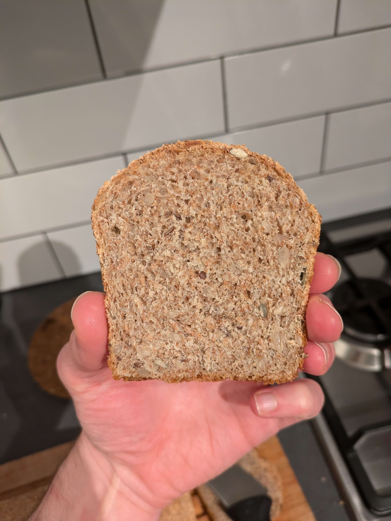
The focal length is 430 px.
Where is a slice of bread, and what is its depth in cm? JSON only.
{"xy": [204, 265], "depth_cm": 18.6}
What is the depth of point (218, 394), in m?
0.232
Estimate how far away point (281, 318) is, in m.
0.194
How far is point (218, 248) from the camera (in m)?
0.187
